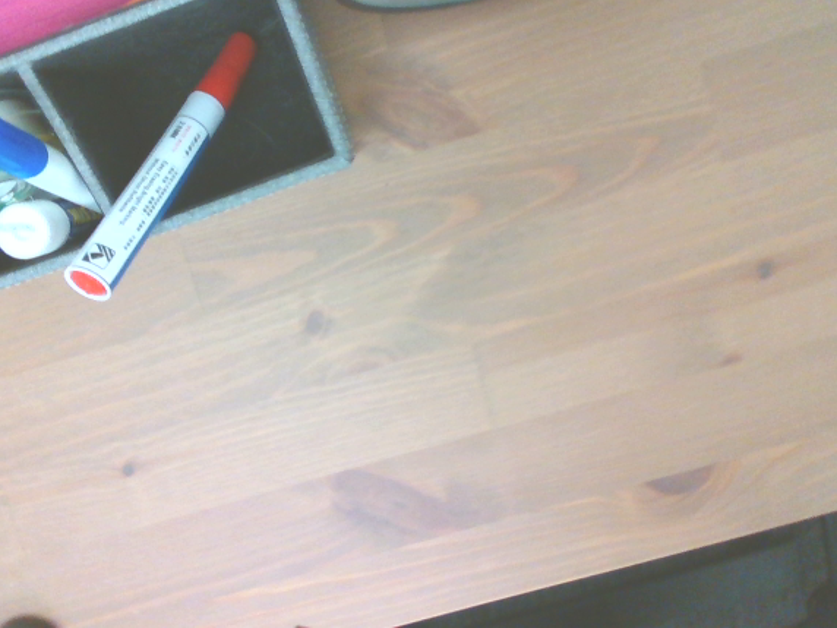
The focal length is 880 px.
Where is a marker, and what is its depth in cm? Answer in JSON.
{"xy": [120, 236], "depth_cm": 28.9}
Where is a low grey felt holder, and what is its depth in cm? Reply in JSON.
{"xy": [113, 78], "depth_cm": 37.6}
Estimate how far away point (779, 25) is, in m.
0.382
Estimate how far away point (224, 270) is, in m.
0.405
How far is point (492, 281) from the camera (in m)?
0.406
